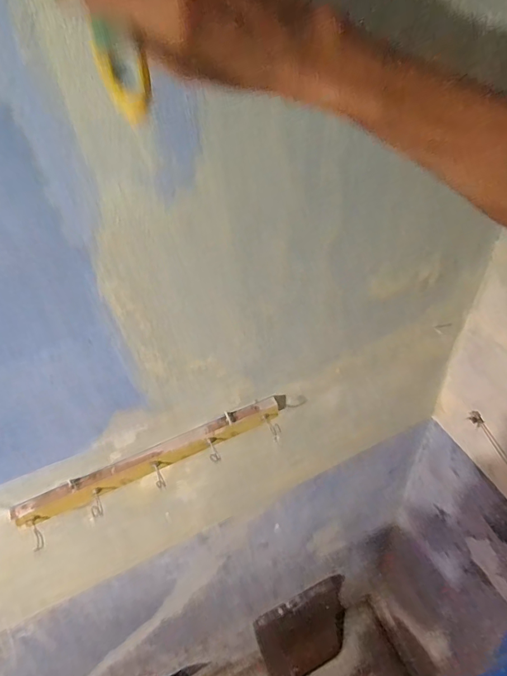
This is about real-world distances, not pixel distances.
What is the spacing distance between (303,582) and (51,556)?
38.68 inches

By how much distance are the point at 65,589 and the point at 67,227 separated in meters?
0.724

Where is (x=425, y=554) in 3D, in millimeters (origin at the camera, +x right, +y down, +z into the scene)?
(523, 653, 1325)

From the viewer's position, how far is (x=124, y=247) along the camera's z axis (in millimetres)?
408

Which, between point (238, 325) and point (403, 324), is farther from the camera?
point (403, 324)

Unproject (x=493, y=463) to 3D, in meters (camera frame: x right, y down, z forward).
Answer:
(0.492, 0.253, 0.876)

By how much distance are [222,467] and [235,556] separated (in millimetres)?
366

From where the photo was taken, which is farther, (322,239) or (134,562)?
(134,562)

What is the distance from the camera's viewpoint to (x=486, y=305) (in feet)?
2.436

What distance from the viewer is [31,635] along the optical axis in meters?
0.859

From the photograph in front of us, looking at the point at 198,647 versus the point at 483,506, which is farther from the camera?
the point at 198,647

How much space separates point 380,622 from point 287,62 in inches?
88.31

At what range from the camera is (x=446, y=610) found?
1.317 meters

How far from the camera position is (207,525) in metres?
0.885

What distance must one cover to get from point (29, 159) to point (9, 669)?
102.1 centimetres

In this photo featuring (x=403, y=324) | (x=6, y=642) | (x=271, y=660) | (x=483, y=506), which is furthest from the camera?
(x=271, y=660)

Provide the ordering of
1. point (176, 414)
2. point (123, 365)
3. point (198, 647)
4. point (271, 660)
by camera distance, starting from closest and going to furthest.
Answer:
point (123, 365), point (176, 414), point (198, 647), point (271, 660)

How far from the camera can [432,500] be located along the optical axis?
45.27 inches

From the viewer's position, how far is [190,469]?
72.9 centimetres

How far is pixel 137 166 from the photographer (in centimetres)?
36.4

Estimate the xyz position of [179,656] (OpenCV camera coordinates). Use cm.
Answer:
(-21.9, 94.0, 133.2)

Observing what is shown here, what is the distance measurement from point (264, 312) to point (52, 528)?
44.8 cm

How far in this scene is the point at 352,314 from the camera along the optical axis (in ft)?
2.120
